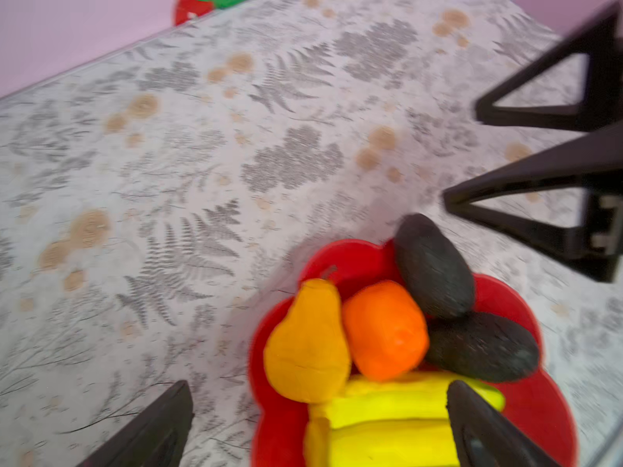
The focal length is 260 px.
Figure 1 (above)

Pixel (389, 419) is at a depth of 196 millimetres.
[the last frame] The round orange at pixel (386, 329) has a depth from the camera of 205 millimetres.
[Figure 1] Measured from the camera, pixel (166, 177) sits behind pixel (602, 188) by 216 millimetres.
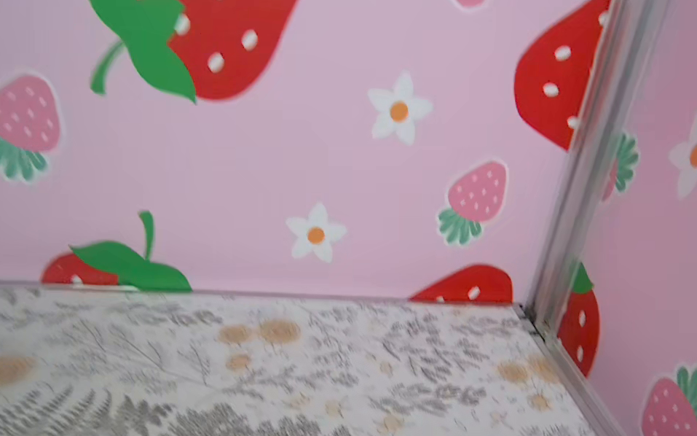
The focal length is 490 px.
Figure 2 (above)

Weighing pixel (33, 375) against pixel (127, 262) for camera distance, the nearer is pixel (33, 375).
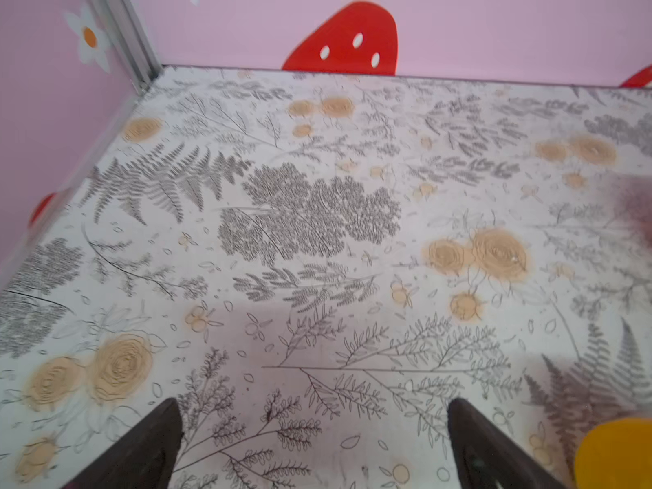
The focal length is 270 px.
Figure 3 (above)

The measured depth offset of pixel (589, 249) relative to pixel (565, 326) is 30 millimetres.
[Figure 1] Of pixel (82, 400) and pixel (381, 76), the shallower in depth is pixel (82, 400).
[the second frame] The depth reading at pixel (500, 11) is 471 millimetres.
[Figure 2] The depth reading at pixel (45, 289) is 490 millimetres.
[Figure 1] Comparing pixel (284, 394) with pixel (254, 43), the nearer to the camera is pixel (284, 394).
